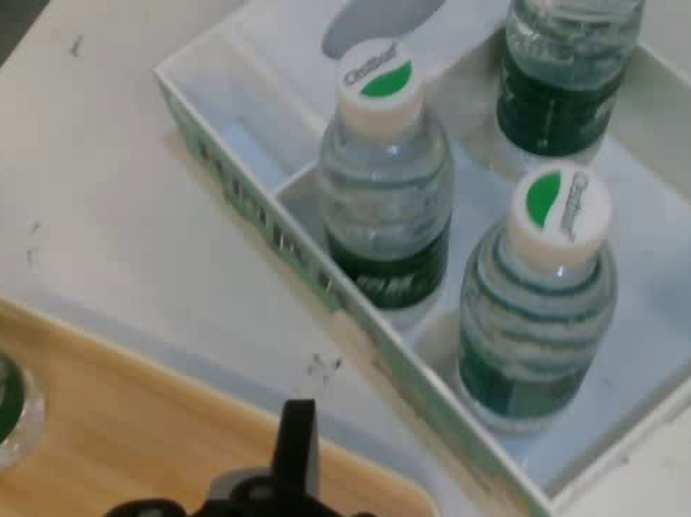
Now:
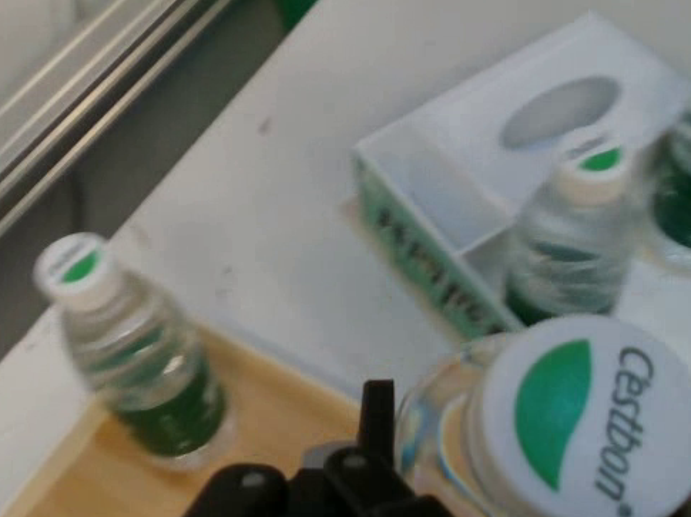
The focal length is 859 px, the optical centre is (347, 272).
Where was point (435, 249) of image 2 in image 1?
[251, 189]
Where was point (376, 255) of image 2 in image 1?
[206, 192]
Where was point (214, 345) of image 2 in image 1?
[21, 317]
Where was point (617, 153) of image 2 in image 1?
[408, 69]
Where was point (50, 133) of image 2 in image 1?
out of view
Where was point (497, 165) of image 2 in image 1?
[318, 80]
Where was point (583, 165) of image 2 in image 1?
[367, 91]
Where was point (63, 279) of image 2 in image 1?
out of view
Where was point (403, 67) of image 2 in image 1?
out of view
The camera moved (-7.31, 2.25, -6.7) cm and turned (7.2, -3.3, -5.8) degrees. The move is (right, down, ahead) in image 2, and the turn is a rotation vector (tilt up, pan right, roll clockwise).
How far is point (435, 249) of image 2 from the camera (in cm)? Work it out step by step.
Match in image 1: (251, 189)
Lens distortion: small
Without the rotation = (251, 189) rotated by (-7.2, 3.3, 5.8) degrees = (304, 290)
Parallax in x = 304 - 435 = -131 px
Pixels from centre = 304 - 347 = -43 px
Depth = (focal length · move right - pixels from centre · move ahead) / parallax = (859 · (-7.31) - (-43) · (-6.7)) / (-131) = (-6279.29 - 288.1) / (-131) = -6567.39 / (-131) = 50.1 cm
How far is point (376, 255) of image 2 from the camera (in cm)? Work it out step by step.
Match in image 1: (206, 192)
Lens distortion: small
Without the rotation = (206, 192) rotated by (-7.2, 3.3, 5.8) degrees = (260, 289)
Parallax in x = 260 - 376 = -116 px
Pixels from centre = 260 - 347 = -87 px
Depth = (focal length · move right - pixels from centre · move ahead) / parallax = (859 · (-7.31) - (-87) · (-6.7)) / (-116) = (-6279.29 - 582.9) / (-116) = -6862.19 / (-116) = 59.2 cm
